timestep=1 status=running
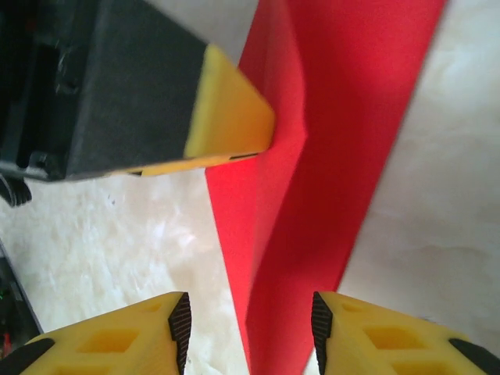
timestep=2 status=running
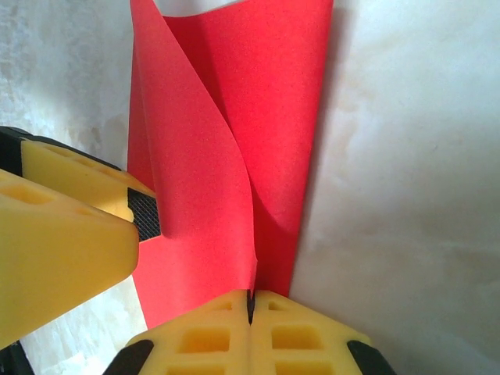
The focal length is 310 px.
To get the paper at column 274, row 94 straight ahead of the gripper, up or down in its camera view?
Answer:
up
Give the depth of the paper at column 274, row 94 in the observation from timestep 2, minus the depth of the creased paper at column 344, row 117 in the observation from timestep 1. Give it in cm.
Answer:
-4.4 centimetres
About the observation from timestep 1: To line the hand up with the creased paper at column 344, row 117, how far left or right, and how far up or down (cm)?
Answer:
right by 3.8 centimetres, then up by 4.5 centimetres
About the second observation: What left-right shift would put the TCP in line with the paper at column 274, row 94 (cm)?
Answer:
right by 0.6 centimetres
